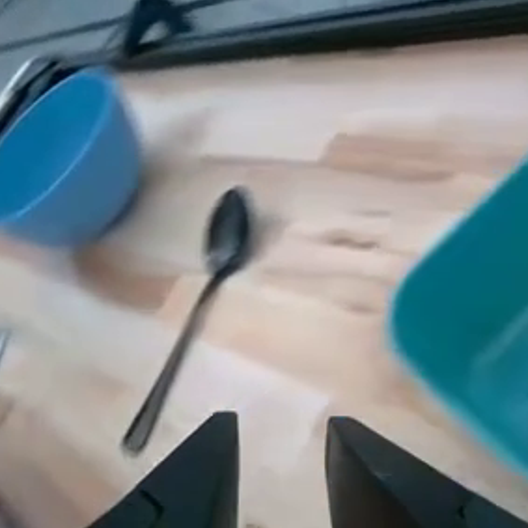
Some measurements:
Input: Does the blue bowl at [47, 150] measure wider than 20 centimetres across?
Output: Nope.
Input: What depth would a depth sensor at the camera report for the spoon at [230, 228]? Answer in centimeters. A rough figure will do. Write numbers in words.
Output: Thirty-seven centimetres.
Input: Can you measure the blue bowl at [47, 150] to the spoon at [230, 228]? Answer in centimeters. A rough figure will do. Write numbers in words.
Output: Twenty-three centimetres.
